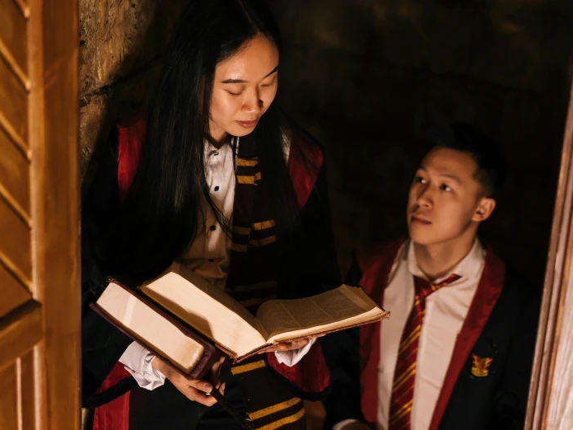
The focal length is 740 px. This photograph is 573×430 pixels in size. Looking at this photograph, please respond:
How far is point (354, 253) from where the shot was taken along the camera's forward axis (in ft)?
6.40

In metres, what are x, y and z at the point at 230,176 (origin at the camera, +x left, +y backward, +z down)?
(0.13, -1.67, -0.09)

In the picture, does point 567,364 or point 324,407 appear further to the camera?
point 324,407

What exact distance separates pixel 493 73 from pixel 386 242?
0.54 m

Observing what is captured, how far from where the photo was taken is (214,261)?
5.50 feet

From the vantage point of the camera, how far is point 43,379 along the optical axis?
1.27 m

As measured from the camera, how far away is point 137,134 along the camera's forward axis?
1.59m

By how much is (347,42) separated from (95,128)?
76 centimetres

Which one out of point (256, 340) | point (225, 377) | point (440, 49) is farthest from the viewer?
point (440, 49)

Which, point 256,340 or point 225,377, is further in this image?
point 225,377

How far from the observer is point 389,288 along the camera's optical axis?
1.92 metres

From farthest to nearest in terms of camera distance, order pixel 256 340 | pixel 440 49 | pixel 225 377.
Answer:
1. pixel 440 49
2. pixel 225 377
3. pixel 256 340

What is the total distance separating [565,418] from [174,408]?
2.81ft

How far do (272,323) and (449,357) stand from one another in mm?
586

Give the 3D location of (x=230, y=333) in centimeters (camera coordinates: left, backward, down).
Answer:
(11, -143, 23)

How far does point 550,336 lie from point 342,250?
0.85 metres

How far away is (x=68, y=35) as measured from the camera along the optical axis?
117 centimetres

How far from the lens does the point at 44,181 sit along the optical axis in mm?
1185

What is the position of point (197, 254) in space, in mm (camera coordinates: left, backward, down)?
(200, -1670, 88)

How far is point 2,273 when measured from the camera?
1150mm

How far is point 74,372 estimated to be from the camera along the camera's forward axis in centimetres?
133

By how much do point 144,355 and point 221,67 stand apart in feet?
2.08

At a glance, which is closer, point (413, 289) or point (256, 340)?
point (256, 340)
